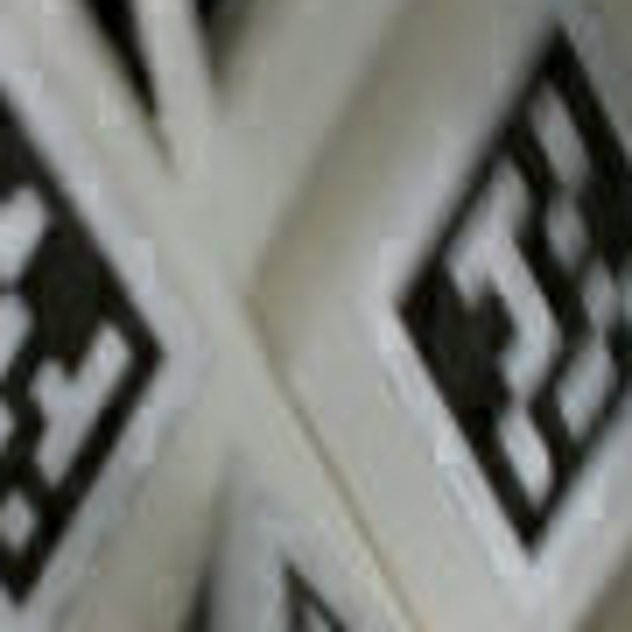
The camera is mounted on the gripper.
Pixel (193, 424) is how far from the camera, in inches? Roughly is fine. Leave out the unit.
4
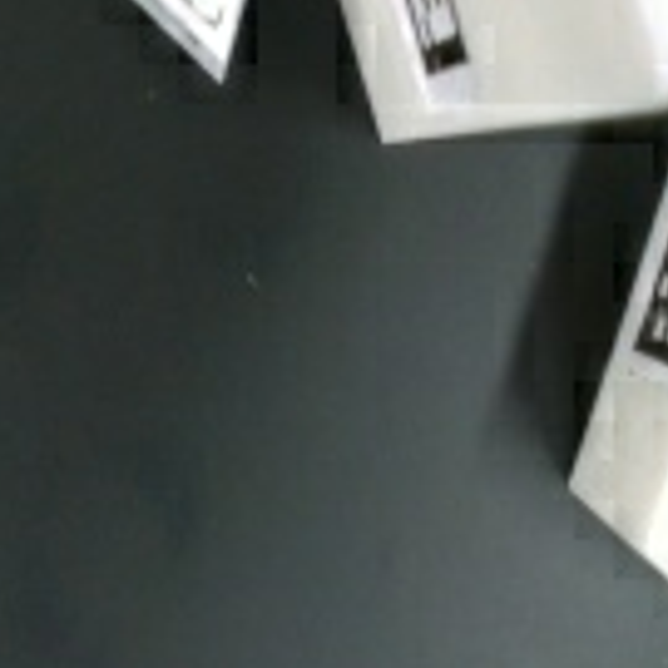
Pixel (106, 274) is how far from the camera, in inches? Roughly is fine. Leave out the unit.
6
